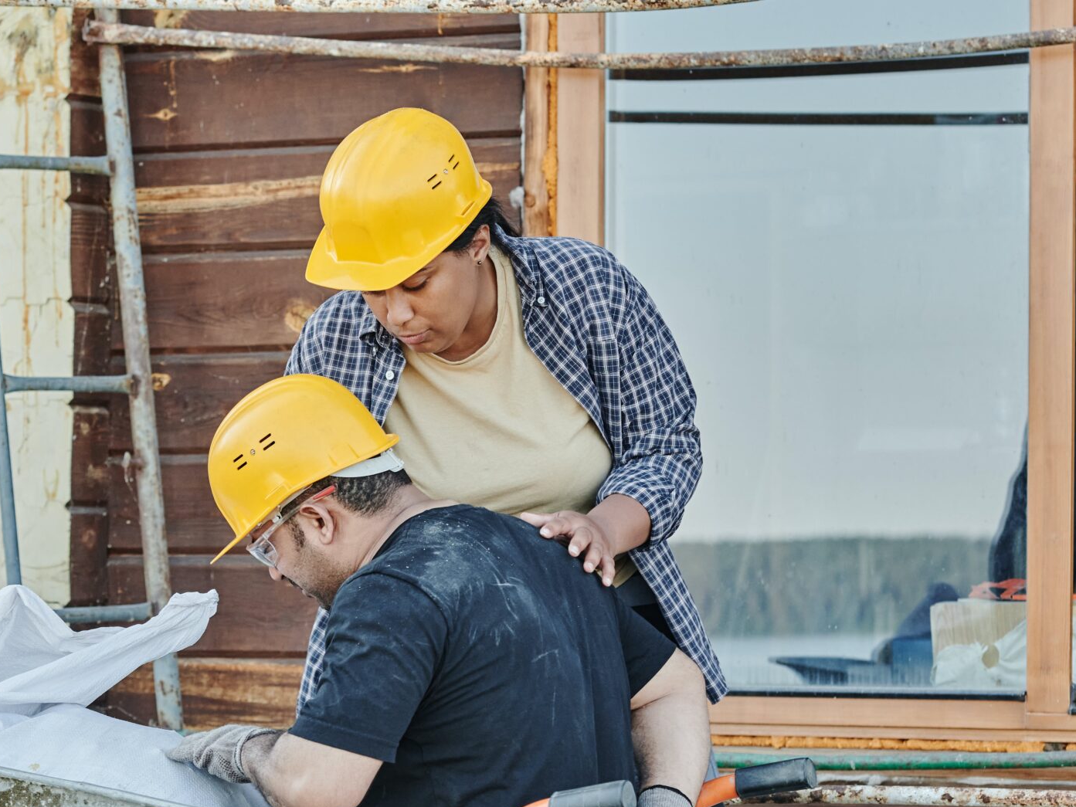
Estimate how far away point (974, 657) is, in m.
7.848
